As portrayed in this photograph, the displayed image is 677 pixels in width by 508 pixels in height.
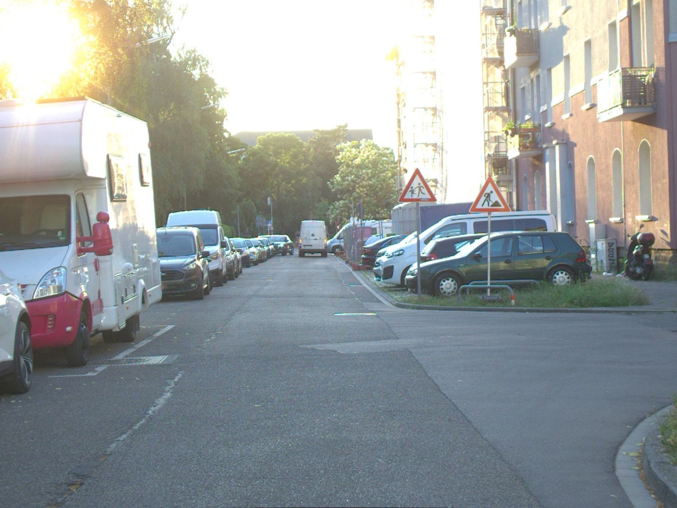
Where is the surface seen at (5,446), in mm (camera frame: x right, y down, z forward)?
(-2506, 1438, 10899)

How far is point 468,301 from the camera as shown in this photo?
98.5 feet

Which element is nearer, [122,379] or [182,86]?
[122,379]

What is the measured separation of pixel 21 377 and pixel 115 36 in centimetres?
1821

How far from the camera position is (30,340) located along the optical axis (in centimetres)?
1377

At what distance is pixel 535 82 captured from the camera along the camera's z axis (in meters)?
58.3

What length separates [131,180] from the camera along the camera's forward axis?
19444 millimetres

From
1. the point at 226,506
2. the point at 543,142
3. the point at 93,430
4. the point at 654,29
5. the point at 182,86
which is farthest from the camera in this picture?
the point at 182,86

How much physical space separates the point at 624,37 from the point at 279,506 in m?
35.1

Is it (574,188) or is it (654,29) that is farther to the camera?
(574,188)

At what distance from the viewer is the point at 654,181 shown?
3744 centimetres

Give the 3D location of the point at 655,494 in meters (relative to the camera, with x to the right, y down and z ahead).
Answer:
(1.86, 1.40, 8.52)

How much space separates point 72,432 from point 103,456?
1.28 meters

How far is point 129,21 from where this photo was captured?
3298 cm

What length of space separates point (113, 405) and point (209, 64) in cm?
6764

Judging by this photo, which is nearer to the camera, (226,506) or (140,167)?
(226,506)

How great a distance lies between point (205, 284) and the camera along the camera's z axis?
34.7 m

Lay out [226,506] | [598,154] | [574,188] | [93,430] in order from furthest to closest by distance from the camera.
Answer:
[574,188] > [598,154] > [93,430] > [226,506]

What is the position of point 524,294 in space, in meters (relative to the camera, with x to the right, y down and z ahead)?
(3.97, 0.85, 30.91)

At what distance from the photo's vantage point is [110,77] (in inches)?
1268

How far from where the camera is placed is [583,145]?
4790 centimetres

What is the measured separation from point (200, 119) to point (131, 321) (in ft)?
203

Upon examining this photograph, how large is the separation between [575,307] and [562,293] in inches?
132
